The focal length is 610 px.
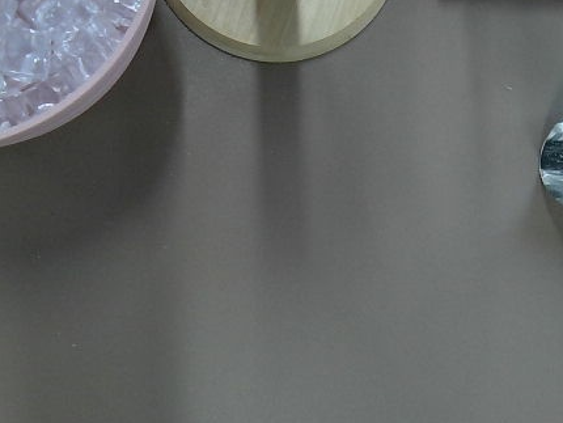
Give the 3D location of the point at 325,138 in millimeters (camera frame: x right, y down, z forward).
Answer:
(26, -44, 363)

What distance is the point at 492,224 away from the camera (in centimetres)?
36.5

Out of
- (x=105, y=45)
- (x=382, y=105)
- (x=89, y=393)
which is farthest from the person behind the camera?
(x=382, y=105)

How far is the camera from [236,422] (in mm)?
348

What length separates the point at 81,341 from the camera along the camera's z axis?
345mm

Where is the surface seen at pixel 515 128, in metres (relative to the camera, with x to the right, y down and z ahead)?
(0.142, -0.050, 0.370)

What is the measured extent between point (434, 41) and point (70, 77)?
0.214 meters

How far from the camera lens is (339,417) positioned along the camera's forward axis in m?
0.352

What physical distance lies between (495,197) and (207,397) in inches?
8.20

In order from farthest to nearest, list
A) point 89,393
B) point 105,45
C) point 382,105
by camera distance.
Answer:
point 382,105, point 89,393, point 105,45

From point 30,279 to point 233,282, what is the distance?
117 mm

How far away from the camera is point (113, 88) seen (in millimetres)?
358

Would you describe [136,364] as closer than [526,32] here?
Yes

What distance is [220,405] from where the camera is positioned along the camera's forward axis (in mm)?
348

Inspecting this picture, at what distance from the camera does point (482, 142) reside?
1.209 feet

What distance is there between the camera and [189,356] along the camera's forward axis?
34.9 cm

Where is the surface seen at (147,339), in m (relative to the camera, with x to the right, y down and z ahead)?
(-0.078, 0.074, 0.348)

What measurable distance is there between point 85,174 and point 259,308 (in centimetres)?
12.8

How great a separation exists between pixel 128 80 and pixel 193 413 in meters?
0.198

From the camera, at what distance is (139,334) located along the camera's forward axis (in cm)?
34.8

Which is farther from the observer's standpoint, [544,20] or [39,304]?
[544,20]

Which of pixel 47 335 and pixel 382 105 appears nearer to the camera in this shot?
pixel 47 335

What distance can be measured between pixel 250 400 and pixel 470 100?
0.222 meters
